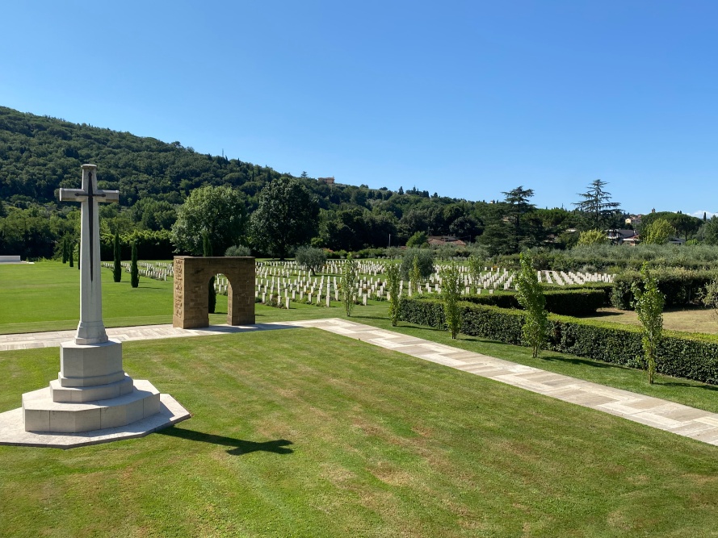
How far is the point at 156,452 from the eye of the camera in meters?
6.95

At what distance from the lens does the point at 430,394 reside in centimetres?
991

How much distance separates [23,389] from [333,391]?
601cm

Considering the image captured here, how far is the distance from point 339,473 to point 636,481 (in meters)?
3.61

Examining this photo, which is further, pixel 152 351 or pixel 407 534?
pixel 152 351

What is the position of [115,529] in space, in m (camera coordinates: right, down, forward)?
(-2.35, 2.52, 4.96)

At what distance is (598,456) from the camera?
22.7ft

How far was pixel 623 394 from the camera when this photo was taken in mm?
10093

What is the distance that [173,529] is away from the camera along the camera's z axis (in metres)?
4.95

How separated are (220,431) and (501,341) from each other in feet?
33.7

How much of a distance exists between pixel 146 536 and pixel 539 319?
11.0 m

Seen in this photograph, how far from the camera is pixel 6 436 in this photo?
7.27 meters

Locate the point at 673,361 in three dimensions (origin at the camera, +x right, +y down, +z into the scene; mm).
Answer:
(7156, 2111, 11523)

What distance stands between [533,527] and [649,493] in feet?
5.95

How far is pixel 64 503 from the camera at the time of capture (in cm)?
544

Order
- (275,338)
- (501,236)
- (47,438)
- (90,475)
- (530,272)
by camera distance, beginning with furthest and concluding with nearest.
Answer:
(501,236) > (275,338) > (530,272) > (47,438) > (90,475)

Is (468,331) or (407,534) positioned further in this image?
(468,331)

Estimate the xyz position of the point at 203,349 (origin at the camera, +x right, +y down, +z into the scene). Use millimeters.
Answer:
(-4197, 2191, 13903)

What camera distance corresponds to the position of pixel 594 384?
10822 millimetres

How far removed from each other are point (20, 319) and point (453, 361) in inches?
662

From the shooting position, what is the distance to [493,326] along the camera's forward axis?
631 inches

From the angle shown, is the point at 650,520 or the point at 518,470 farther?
the point at 518,470

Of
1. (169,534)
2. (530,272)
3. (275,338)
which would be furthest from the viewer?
(275,338)
